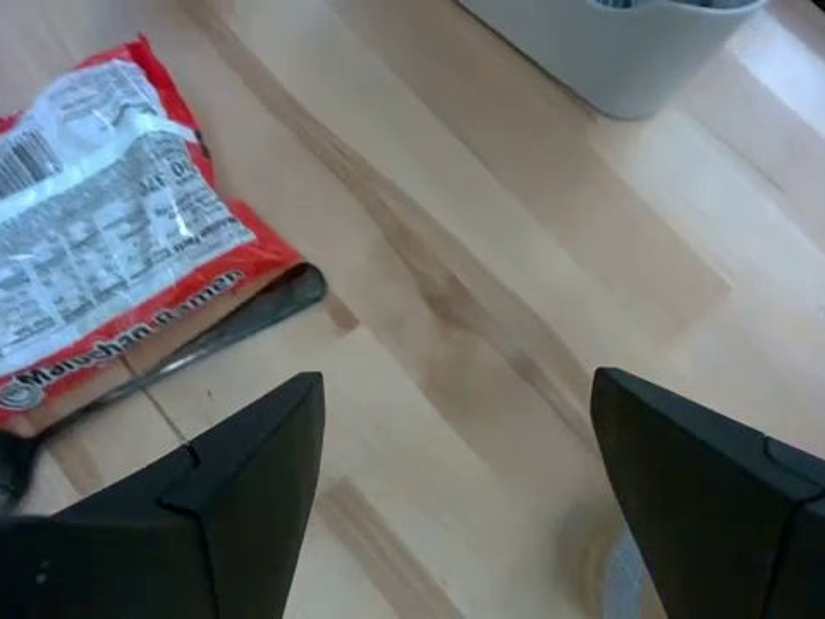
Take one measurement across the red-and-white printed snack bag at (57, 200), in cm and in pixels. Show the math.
Actual size ≈ 10.4 cm
Endpoints: (10, 115), (135, 340)
Size in the image = √((135 − 10)² + (340 − 115)²) = 257 px
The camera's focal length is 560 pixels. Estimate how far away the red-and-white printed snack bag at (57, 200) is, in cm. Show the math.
Distance = focal length × actual size / size in the image = 560 × 10.4 / 257 = 22.7 cm
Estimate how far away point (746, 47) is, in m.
0.27
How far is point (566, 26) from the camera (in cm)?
23.0
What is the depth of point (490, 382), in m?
0.23
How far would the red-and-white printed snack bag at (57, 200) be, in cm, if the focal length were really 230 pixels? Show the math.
Distance = focal length × actual size / size in the image = 230 × 10.4 / 257 = 9.3 cm
